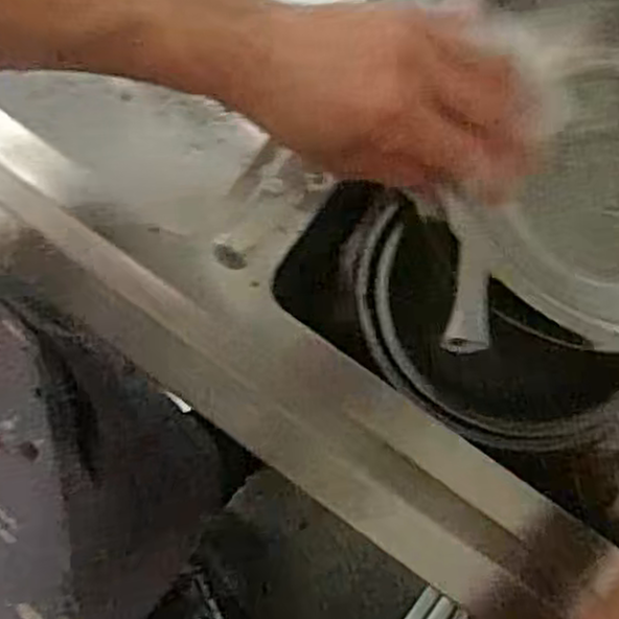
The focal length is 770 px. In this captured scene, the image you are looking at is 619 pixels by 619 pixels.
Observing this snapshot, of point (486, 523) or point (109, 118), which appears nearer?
point (486, 523)

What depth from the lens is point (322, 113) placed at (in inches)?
12.63

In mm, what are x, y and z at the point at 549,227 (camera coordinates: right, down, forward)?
(141, -48, 434)

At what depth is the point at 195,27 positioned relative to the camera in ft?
1.097

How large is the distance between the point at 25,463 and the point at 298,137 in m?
0.185

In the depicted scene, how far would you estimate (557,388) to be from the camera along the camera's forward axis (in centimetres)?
49.6

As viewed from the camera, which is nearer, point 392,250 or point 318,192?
point 318,192

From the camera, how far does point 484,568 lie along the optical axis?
39.2 centimetres

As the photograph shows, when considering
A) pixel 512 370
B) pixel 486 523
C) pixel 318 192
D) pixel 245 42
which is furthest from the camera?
pixel 512 370

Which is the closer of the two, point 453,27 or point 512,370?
point 453,27

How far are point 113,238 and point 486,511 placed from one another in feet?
0.848

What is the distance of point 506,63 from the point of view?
1.096ft

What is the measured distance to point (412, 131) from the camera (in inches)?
12.57

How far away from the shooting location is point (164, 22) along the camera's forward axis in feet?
1.104

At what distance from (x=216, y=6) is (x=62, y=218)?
0.184 meters

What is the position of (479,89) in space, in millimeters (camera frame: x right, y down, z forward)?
(74, -95, 321)

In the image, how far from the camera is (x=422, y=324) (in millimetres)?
525

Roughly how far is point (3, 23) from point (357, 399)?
0.822 ft

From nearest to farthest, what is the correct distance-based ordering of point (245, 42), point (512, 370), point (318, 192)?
1. point (245, 42)
2. point (318, 192)
3. point (512, 370)

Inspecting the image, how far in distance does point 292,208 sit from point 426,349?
5.87 inches

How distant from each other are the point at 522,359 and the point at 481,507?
13.3 centimetres

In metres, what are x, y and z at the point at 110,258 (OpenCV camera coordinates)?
(-0.112, -0.030, 0.460)

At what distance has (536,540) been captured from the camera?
0.390 metres
